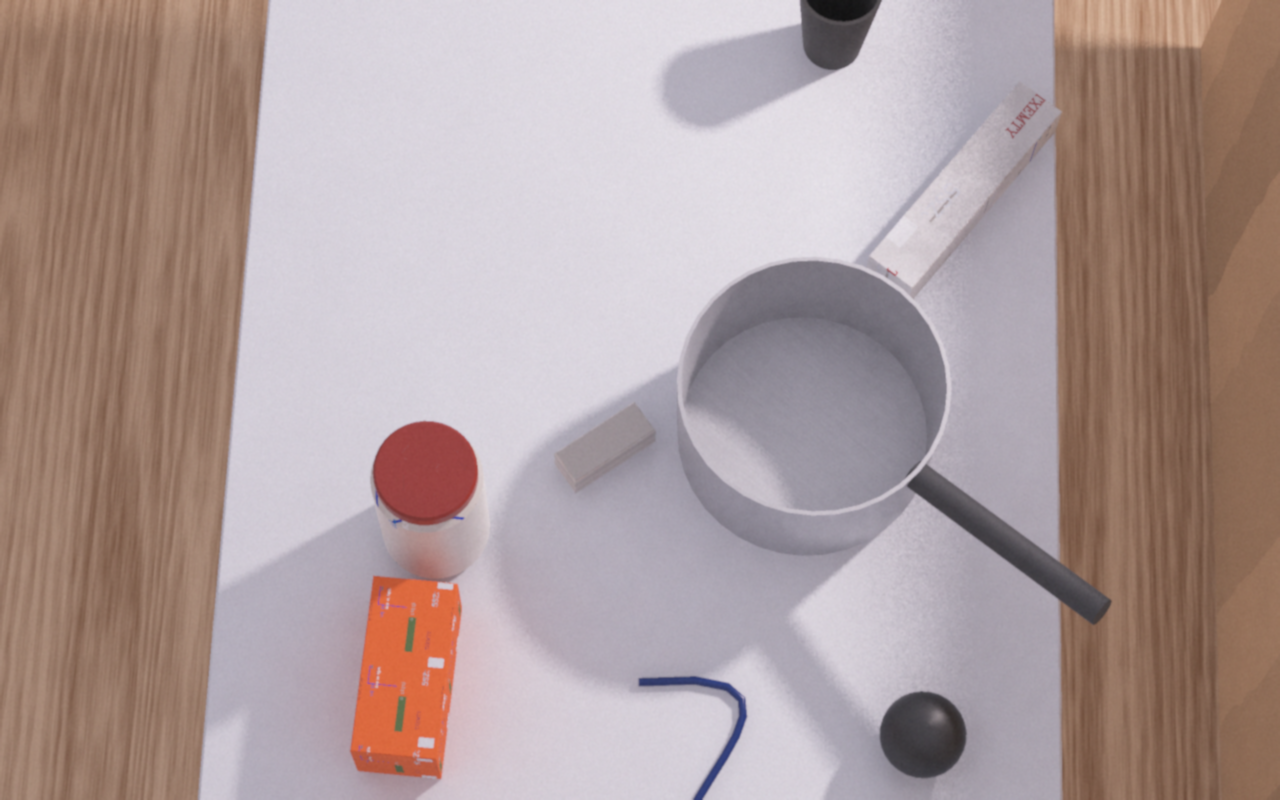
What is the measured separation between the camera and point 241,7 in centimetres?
316.9

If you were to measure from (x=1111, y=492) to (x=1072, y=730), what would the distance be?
0.841 ft

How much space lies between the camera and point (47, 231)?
3.080m

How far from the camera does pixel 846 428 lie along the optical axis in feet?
7.277

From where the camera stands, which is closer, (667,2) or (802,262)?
(802,262)

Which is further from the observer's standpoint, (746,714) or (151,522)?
(151,522)

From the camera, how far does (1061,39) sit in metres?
3.168

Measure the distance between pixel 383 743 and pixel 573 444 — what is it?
10.87 inches

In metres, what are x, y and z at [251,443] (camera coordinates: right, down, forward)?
(-0.296, 0.033, 2.213)

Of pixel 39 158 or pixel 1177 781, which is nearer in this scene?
pixel 1177 781

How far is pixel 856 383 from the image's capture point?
2.230m

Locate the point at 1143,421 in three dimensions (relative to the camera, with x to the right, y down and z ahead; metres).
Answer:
(0.525, 0.022, 3.025)

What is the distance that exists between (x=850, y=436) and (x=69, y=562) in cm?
106.2

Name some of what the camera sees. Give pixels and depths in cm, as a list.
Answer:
- block [605,447]: 218.5 cm
- ball [923,734]: 208.1 cm

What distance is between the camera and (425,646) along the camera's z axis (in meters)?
2.091

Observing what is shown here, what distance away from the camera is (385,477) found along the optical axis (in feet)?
6.730

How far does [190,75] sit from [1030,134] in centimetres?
119.3

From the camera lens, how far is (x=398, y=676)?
6.836ft
